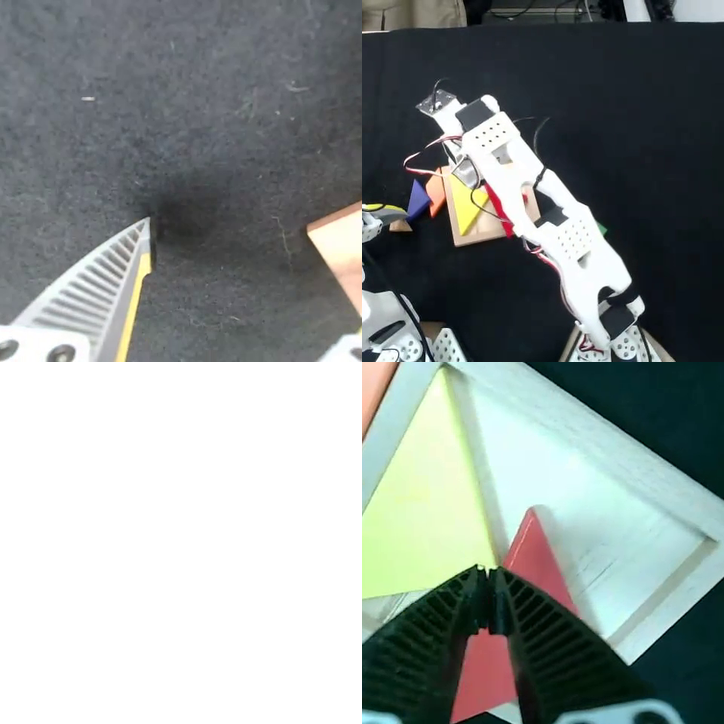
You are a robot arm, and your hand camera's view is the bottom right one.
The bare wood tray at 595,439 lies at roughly 13.6 cm from the camera.
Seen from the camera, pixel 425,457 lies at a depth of 13.7 cm.
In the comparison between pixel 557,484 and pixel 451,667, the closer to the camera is pixel 451,667.
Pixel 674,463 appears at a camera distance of 14.3 cm.
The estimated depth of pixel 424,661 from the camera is 9.2 cm.
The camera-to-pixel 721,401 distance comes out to 13.4 cm.
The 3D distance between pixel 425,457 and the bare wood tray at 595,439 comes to 5.4 cm.
